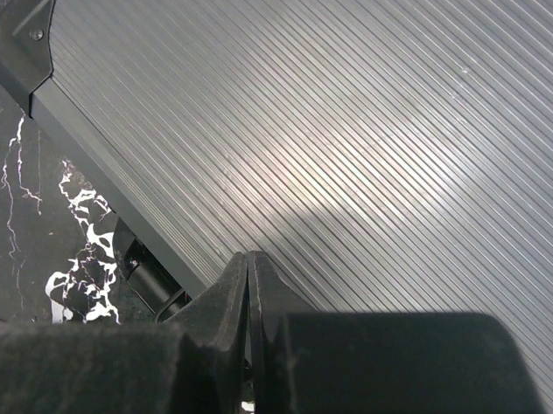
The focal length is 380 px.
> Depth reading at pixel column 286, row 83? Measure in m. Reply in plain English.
0.156 metres, roughly.
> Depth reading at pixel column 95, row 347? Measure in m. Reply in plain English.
0.031 metres, roughly.
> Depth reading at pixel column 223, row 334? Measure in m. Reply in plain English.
0.074 metres, roughly.
